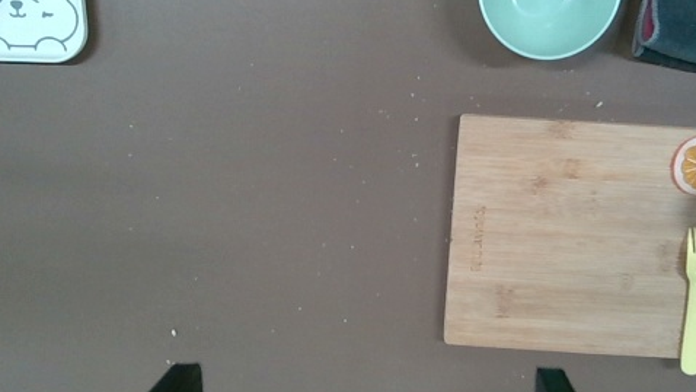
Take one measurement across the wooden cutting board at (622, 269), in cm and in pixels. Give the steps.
Physical span ≈ 23.7 cm
Edge pixels: (617, 353), (632, 125)
Span in pixels = √((632 - 617)² + (353 - 125)²) = 228 px
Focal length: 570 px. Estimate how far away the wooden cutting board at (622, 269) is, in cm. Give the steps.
Distance = focal length × physical span / span in pixels = 570 × 23.7 / 228 = 59.2 cm
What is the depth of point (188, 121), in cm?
55.8
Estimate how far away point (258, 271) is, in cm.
58.9
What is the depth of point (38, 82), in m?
0.554
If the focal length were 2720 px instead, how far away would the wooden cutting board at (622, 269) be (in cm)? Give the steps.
Distance = focal length × physical span / span in pixels = 2720 × 23.7 / 228 = 282.7 cm
